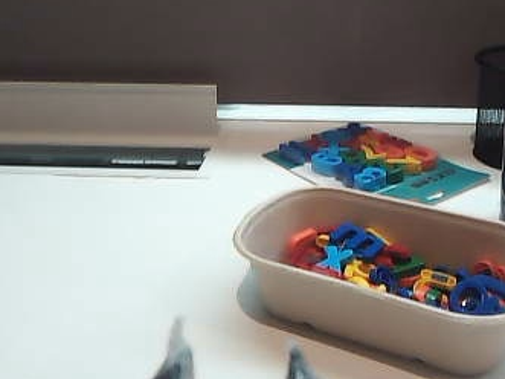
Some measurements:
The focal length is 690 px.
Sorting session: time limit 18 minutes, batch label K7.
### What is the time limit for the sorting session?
18 minutes

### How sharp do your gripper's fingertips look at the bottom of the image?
They look blurry and out of focus.

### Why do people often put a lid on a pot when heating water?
A lid keeps heat in, so the water boils faster.

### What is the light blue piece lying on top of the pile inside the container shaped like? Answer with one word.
X

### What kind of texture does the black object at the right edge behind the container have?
A fine mesh

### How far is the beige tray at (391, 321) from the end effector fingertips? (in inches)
From the end effector fingertips to the beige tray at (391, 321) it is 11.9 inches.

